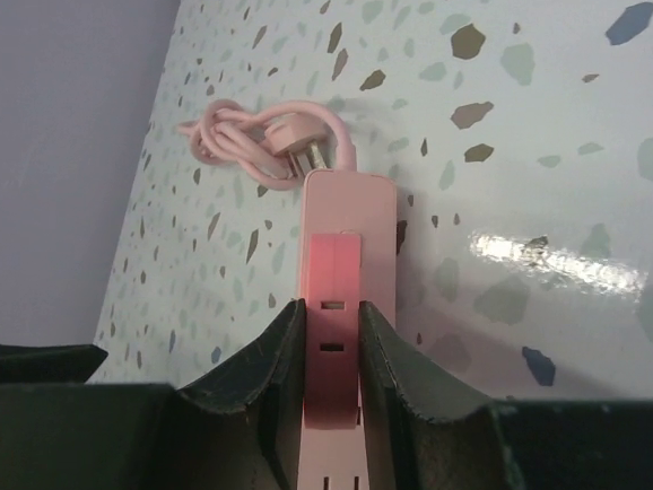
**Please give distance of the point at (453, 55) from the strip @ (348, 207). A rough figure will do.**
Just about 0.09 m.

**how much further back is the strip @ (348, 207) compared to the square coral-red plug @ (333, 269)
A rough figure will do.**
The gap is 0.06 m.

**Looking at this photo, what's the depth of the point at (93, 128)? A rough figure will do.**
Estimated at 0.60 m.

